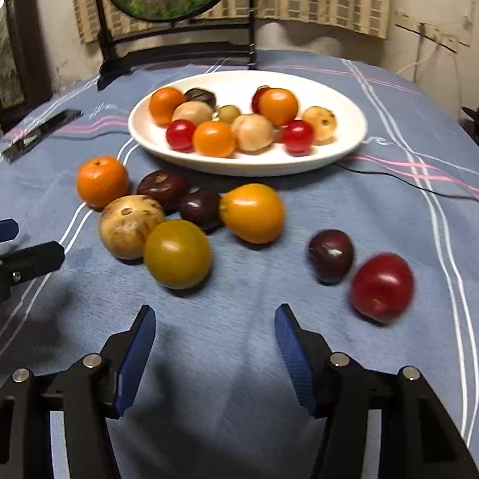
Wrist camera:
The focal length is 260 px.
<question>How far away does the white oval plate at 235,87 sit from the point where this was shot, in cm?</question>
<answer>About 31.8 cm.</answer>
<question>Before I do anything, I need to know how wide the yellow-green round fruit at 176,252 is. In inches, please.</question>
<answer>About 1.5 in.</answer>
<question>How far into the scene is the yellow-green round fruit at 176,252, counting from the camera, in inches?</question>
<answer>About 5.2 in.</answer>
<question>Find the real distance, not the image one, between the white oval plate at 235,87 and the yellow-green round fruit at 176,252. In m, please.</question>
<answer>About 0.297 m.</answer>
